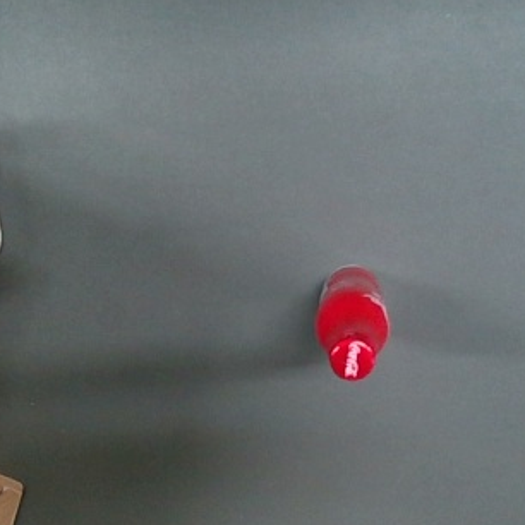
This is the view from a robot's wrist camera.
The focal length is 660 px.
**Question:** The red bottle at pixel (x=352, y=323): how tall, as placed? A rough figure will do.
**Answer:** 0.19m.

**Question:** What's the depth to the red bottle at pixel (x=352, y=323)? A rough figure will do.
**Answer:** 0.43m.

